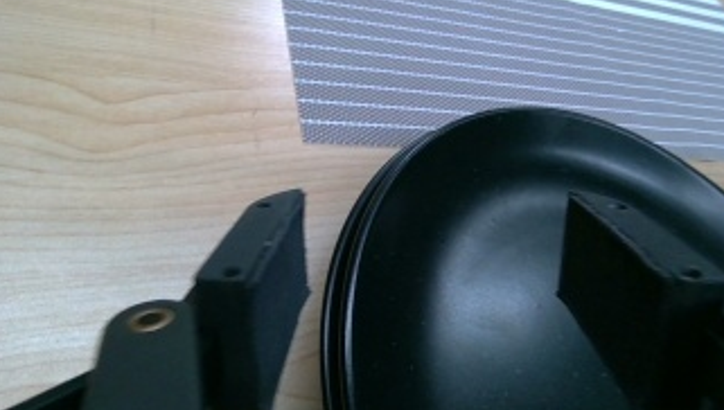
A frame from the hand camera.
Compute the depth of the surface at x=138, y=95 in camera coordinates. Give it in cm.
approx. 20.8 cm
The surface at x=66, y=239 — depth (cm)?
approx. 17.0 cm
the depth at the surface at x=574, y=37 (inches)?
approx. 13.4 in
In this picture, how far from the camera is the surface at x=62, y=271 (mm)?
approx. 164 mm
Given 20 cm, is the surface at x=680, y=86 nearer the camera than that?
no
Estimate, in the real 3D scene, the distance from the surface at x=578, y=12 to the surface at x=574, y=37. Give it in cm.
approx. 3.8 cm
